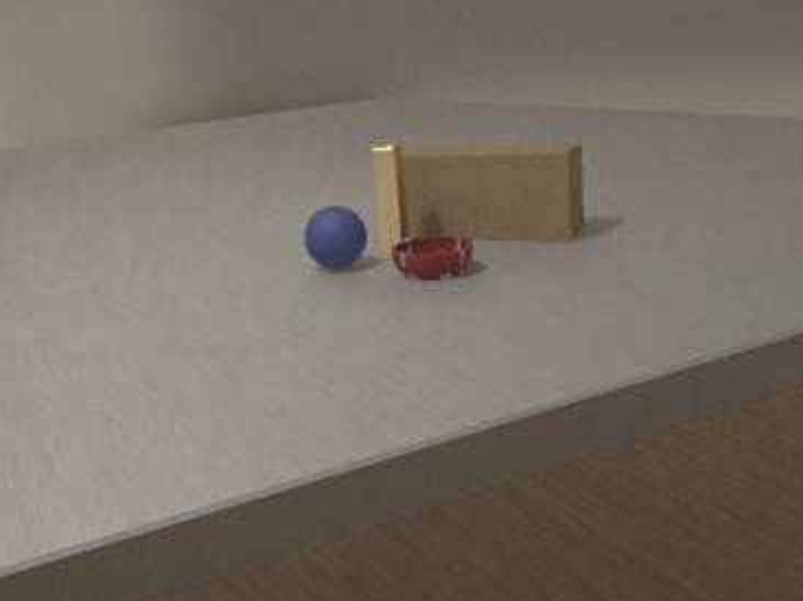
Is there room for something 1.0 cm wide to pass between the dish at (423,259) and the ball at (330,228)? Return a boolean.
True

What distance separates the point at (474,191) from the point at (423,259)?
11.3 cm.

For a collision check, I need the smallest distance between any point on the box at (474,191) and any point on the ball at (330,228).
6.4 cm.

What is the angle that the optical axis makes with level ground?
17 degrees.

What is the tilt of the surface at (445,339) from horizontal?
0 degrees.

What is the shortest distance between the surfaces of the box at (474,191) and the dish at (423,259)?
5.9 cm.

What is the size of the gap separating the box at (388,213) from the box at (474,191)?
2.9 cm.

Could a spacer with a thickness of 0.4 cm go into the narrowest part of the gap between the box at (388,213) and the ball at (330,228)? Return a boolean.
True

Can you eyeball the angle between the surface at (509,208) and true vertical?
0 degrees.

